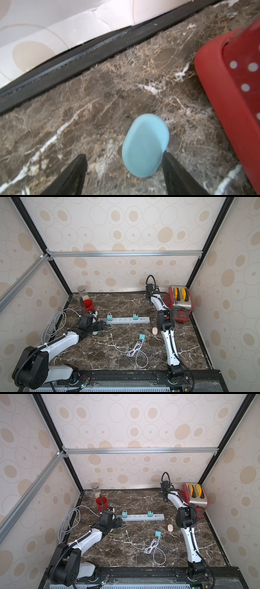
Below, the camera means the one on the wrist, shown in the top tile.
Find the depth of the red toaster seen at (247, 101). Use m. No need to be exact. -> 0.10 m
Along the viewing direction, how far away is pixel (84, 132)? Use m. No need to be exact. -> 0.13 m
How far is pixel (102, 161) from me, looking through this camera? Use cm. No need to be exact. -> 13 cm
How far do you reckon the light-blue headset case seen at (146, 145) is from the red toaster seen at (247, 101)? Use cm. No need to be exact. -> 9 cm
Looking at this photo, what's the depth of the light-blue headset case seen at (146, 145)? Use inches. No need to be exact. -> 4 in
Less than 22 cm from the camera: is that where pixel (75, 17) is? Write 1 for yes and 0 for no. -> 1
